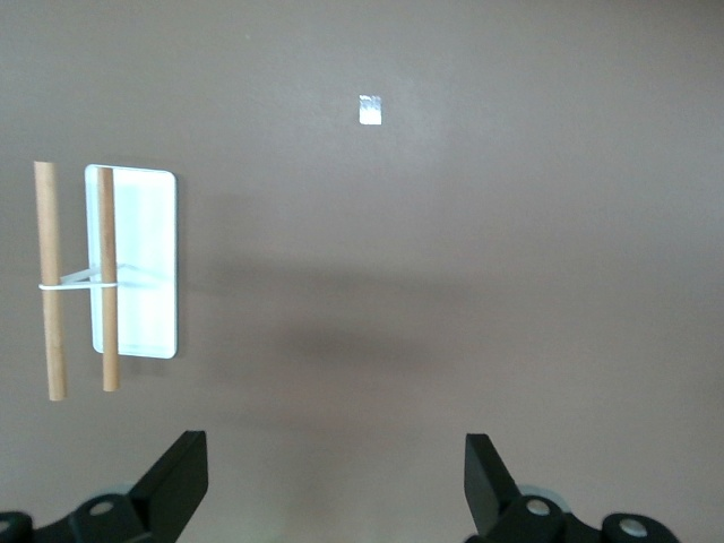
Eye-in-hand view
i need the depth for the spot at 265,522 63.5 centimetres
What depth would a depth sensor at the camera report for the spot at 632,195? 54.1 centimetres
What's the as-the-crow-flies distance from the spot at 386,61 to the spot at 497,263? 27.8 centimetres
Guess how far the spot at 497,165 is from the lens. 53.3 centimetres
